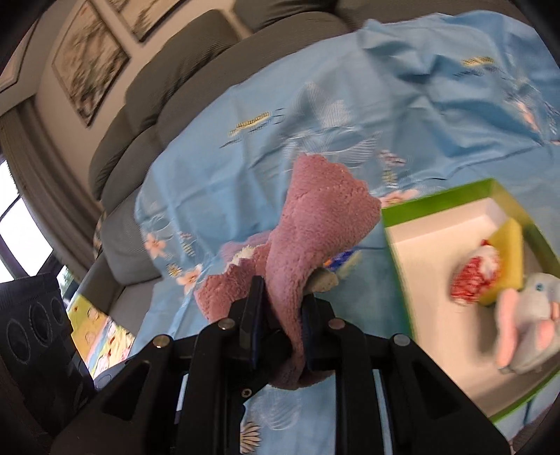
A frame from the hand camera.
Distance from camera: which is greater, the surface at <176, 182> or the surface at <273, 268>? surface at <176, 182>
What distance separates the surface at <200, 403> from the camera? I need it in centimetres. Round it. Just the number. 4
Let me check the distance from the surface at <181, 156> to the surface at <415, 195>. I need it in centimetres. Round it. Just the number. 55
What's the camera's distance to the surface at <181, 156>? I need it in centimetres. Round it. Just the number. 49
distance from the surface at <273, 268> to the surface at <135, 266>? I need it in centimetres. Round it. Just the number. 86
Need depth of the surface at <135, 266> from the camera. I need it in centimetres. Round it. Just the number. 72
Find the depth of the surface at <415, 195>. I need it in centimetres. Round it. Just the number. 35
